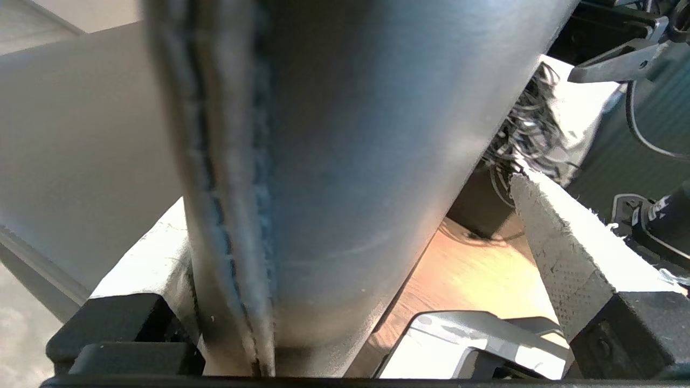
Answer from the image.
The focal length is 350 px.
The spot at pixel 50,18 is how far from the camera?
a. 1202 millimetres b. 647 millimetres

a

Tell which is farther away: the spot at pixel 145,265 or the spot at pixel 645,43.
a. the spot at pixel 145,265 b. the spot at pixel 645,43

b

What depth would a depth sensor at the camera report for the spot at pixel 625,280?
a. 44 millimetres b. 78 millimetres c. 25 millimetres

b

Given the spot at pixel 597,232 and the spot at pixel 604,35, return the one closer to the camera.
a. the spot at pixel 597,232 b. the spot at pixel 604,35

a

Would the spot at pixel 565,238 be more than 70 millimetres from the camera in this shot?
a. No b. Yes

b

